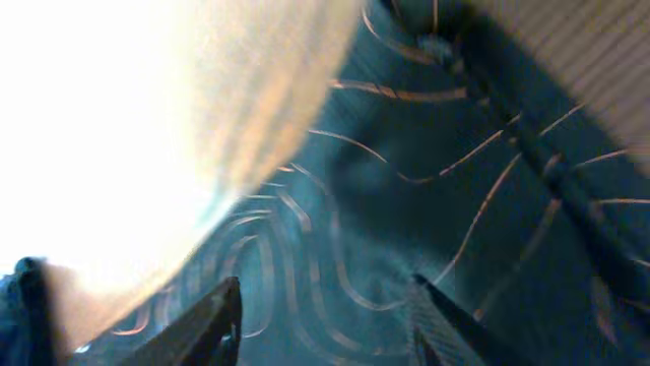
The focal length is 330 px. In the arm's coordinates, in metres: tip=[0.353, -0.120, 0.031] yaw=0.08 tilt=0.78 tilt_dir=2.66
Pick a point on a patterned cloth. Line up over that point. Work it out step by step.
Patterned cloth: pixel (406, 203)
Spot straight below the gripper: (394, 267)
Error right in the picture ≈ 0.004 m
Error up in the picture ≈ 0.026 m
Picture right, in the arm's axes = (cos(yaw), sin(yaw)) = (cos(0.08), sin(0.08)) = (0.997, 0.080)
Picture up, in the arm's axes = (-sin(yaw), cos(yaw)) = (-0.080, 0.997)
Move = error right × picture right + error up × picture up = 0.004 × (0.997, 0.080) + 0.026 × (-0.080, 0.997) = (0.002, 0.026) m
New position = tip + move = (0.353, -0.120) + (0.002, 0.026) = (0.355, -0.094) m
Length of the move = √(0.002² + 0.026²) = 0.026 m
Lined up before moving (within 0.02 m)? 0.026 ≥ 0.02, so no
